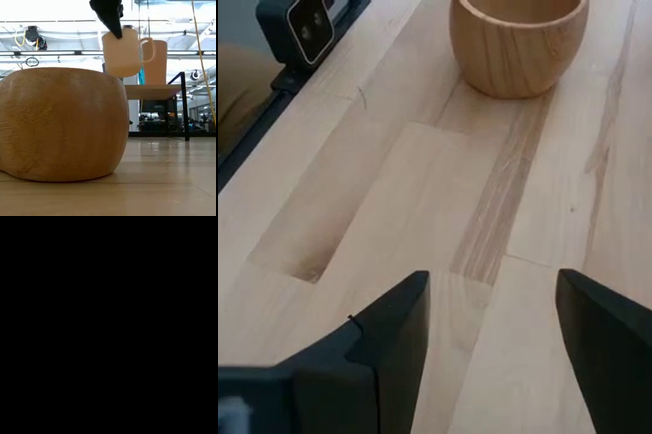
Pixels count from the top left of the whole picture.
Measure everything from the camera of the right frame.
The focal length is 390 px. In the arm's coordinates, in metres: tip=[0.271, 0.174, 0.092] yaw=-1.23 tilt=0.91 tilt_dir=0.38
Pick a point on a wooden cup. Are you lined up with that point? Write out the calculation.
Wooden cup: at (519, 43)
Spot straight below the gripper: (483, 362)
Offset right in the image ≈ 0.027 m
Offset up in the image ≈ 0.178 m
Image right, in the arm's axes = (cos(yaw), sin(yaw)) = (cos(-1.23), sin(-1.23)) = (0.334, -0.942)
Image up, in the arm's axes = (-sin(yaw), cos(yaw)) = (0.942, 0.334)
Move = offset right × image right + offset up × image up = 0.027 × (0.334, -0.942) + 0.178 × (0.942, 0.334) = (0.177, 0.034) m
New position = tip + move = (0.271, 0.174) + (0.177, 0.034) = (0.448, 0.208) m
Distance to move = √(0.177² + 0.034²) = 0.180 m
Lined up (within 0.02 m)? 0.180 ≥ 0.02, so no
